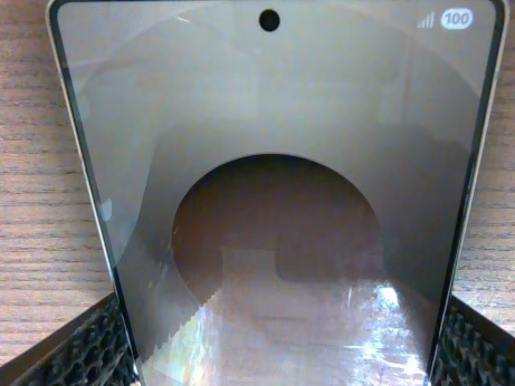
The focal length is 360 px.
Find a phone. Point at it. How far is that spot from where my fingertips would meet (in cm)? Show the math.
Where the fingertips would meet: at (288, 313), depth ≈ 9.5 cm
Phone: at (280, 103), depth ≈ 6.7 cm
Forward = object depth - fingertip depth = 6.7 - 9.5 = -2.8 cm
Right of the fingertips ≈ -0.1 cm
Down from the fingertips ≈ -4.9 cm
Total distance = sqrt(forward^2 + right^2 + down^2) = sqrt((-2.8)^2 + (-0.1)^2 + (-4.9)^2) = 5.6 cm
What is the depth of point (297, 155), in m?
0.071
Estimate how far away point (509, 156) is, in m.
0.080
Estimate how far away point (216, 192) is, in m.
0.075
